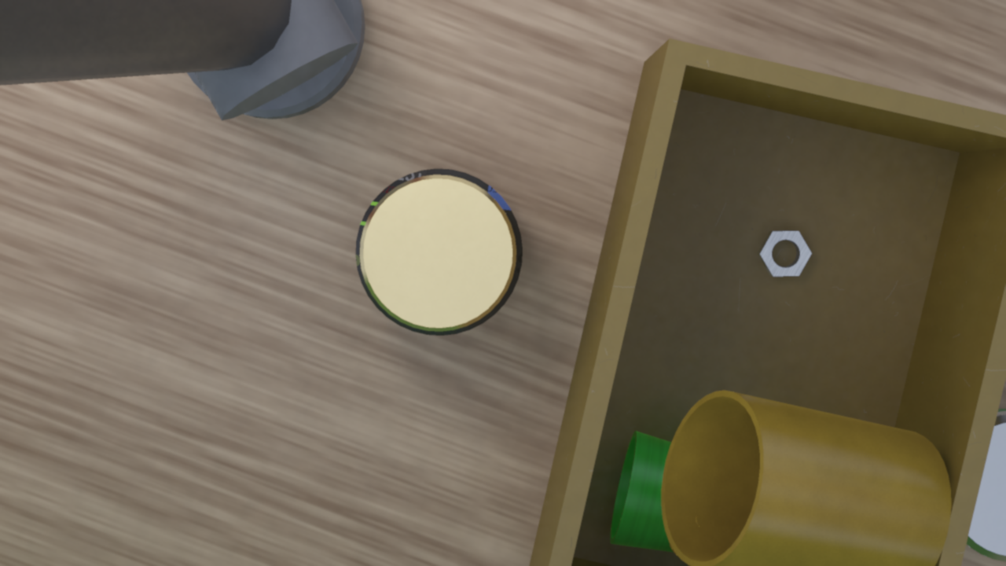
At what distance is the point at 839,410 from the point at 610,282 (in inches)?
8.51

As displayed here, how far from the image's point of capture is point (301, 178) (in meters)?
1.14

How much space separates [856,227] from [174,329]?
400 mm

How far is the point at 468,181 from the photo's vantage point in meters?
1.01

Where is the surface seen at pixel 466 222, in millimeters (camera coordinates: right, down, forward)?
(-19, -31, 1015)

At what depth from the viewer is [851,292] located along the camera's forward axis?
1.14m

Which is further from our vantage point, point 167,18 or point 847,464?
point 847,464

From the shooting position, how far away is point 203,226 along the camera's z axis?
44.81 inches

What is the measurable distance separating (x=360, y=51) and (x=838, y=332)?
32.0cm

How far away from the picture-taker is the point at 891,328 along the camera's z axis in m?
1.14

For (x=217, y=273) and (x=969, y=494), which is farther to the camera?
(x=217, y=273)

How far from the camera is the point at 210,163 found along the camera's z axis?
113.7 centimetres

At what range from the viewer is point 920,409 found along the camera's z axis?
3.568 ft

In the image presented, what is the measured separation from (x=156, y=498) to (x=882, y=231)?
1.474 feet

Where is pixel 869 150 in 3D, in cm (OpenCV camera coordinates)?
(21.2, -7.6, 113.4)

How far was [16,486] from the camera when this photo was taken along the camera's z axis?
1.15m

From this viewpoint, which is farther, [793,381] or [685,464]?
[793,381]
